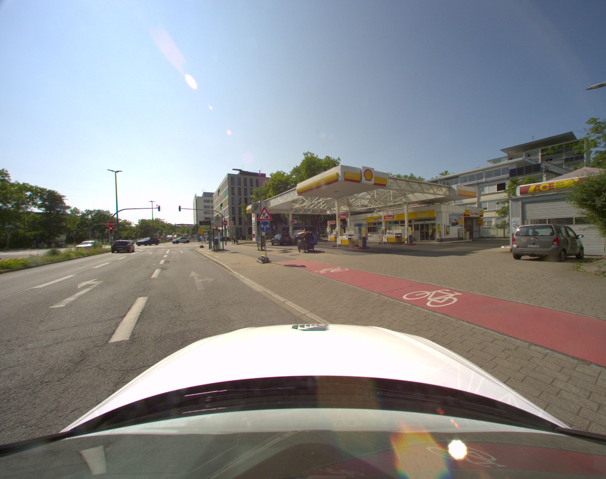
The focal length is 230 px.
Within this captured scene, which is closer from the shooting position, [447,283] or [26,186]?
[447,283]

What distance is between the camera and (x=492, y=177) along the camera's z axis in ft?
127

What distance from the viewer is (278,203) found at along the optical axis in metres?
26.8

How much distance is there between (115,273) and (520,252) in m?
18.7

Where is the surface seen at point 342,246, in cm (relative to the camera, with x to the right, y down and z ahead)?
(344, 80, 2238)

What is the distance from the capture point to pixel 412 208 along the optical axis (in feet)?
94.4

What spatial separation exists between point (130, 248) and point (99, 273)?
19423 millimetres

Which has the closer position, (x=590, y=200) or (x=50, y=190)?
(x=590, y=200)

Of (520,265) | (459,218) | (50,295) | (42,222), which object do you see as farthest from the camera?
(42,222)

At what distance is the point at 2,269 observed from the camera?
11.0 meters

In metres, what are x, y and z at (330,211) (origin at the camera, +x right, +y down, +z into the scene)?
(4.39, -4.93, 42.09)

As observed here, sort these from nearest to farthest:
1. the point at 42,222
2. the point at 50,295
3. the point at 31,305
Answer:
the point at 31,305 → the point at 50,295 → the point at 42,222

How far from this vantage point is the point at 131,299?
18.9ft

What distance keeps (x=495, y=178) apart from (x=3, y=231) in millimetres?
102587

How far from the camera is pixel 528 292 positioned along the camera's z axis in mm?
4975

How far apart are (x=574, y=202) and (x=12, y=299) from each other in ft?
56.4

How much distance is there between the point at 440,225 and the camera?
85.2 ft

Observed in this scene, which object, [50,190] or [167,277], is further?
[50,190]

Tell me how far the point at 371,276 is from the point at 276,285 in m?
3.07

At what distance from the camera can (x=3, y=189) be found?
4865 cm

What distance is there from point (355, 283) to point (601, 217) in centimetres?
811

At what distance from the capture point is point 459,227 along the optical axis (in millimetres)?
27850

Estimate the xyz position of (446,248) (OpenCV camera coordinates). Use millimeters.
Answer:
(11105, 811, 18054)
